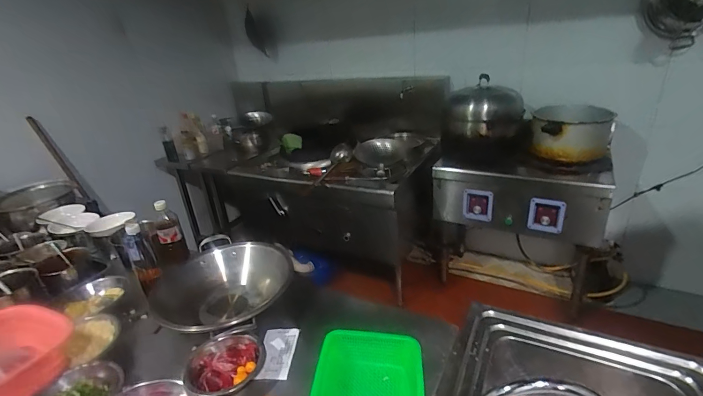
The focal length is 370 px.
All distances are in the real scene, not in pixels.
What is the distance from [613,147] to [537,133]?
2.423ft

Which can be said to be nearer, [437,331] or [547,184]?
[437,331]

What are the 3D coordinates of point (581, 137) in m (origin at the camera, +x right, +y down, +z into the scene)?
(1.099, -0.288, 1.747)

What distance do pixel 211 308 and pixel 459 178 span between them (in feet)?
4.562

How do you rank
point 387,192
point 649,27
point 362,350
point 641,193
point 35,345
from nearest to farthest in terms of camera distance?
1. point 362,350
2. point 35,345
3. point 387,192
4. point 649,27
5. point 641,193

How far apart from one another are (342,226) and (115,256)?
1.097 m

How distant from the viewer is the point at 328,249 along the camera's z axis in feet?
7.276

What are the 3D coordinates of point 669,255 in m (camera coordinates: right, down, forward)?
(1.865, 0.337, 2.142)

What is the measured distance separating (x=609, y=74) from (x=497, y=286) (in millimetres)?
1366

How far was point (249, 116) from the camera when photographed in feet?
8.434

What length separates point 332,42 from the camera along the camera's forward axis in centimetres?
267.7

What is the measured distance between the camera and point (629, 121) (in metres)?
2.044

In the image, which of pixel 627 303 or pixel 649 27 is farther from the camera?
pixel 627 303

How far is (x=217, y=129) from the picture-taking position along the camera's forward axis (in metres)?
2.636

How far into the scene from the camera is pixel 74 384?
75.7 cm

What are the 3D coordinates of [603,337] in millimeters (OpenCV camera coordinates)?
(585, 323, 847)

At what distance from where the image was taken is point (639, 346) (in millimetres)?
808

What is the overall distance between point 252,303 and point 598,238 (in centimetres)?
157.8

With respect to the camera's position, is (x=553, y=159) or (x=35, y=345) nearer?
(x=35, y=345)

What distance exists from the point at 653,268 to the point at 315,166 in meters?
2.121

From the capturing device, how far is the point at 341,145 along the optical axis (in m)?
2.093

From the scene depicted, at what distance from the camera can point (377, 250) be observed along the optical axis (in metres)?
2.050

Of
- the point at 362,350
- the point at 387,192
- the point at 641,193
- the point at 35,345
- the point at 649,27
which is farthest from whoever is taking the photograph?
the point at 641,193
